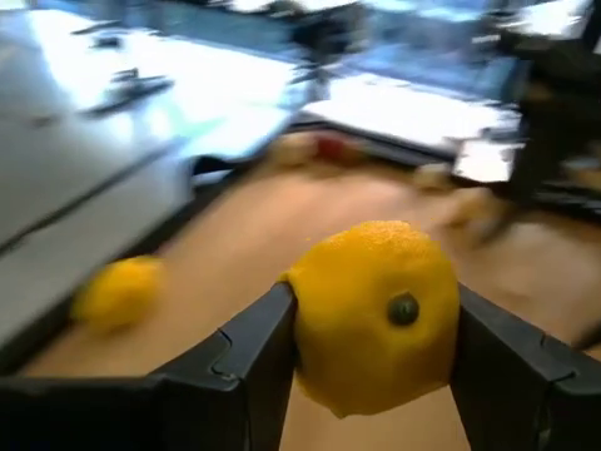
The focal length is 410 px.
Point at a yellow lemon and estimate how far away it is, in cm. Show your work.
Pixel: (114, 302)
Endpoints: (100, 273), (144, 316)
Size in pixels = sqrt((144 - 100)^2 + (316 - 273)^2) = 62 px
True size ≈ 5.3 cm
Depth = focal length * true size / size in pixels = 410 * 5.3 / 62 = 35.0 cm
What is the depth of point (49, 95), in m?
2.676
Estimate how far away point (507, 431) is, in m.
0.069
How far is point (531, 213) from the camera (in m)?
0.562
